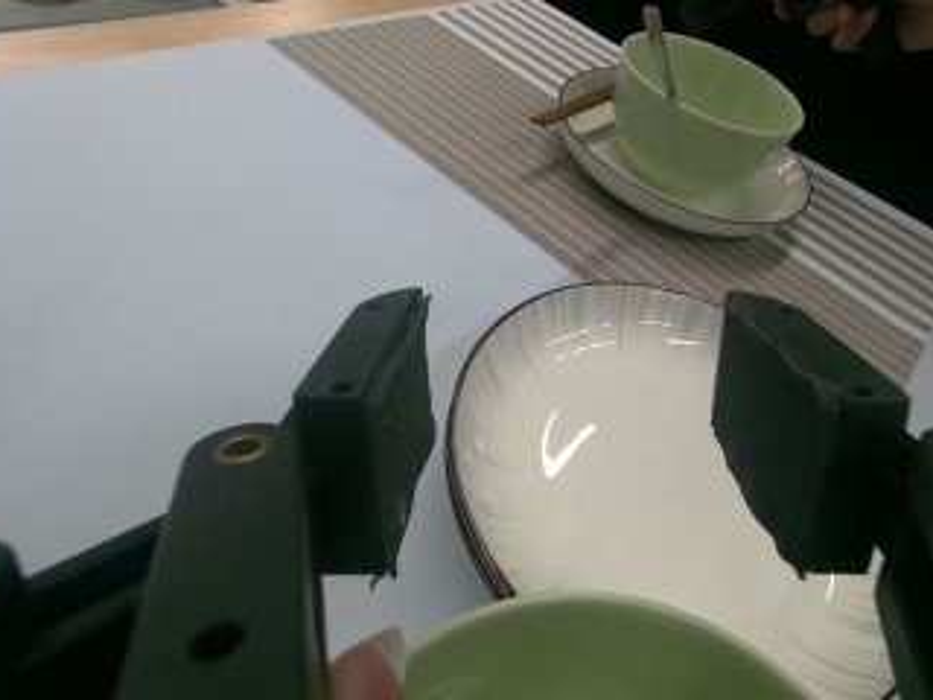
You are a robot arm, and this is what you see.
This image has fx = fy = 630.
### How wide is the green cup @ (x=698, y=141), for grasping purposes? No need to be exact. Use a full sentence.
The breadth of the green cup @ (x=698, y=141) is about 4 in.

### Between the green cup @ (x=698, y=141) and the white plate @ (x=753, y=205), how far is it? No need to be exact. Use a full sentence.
In the real scene, the white plate @ (x=753, y=205) and the green cup @ (x=698, y=141) are separated by 3 in, point to point.

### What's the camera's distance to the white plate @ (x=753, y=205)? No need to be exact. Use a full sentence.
The white plate @ (x=753, y=205) lies at roughly 16 in from the camera.

